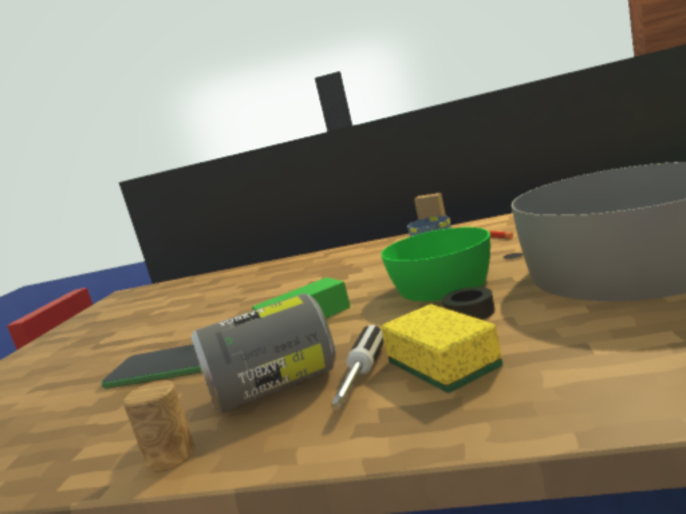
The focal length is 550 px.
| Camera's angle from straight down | 77 degrees |
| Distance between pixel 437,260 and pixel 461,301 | 5.2 centimetres |
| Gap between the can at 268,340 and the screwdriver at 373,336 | 1.0 centimetres |
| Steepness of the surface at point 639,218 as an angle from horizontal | 89 degrees |
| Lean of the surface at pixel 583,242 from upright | 3 degrees |
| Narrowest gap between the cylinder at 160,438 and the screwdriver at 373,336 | 11.0 centimetres |
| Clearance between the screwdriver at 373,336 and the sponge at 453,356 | 0.7 centimetres |
